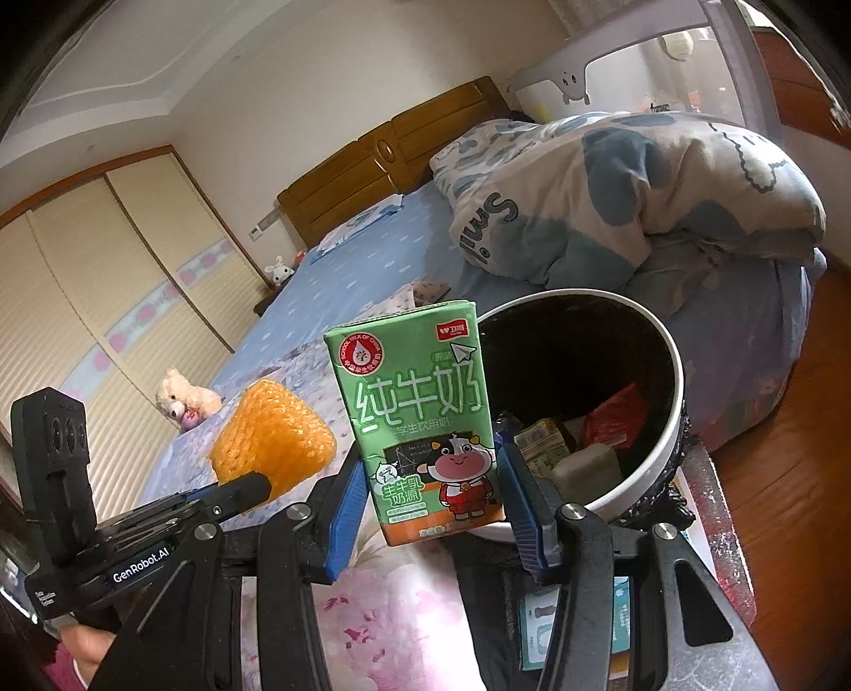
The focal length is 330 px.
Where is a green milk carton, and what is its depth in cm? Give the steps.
Position in the image: (409, 372)
Opposite edges: (356, 438), (488, 408)
Apparent size = sqrt((488 - 356)**2 + (438 - 408)**2) = 135 px
Actual size ~ 4.3 cm
Depth = focal length * actual size / apparent size = 330 * 4.3 / 135 = 10.5 cm
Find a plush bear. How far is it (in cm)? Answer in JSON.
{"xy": [181, 402], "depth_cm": 64.2}
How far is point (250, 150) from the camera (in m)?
1.825
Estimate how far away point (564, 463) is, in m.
0.212
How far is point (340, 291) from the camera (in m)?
1.029
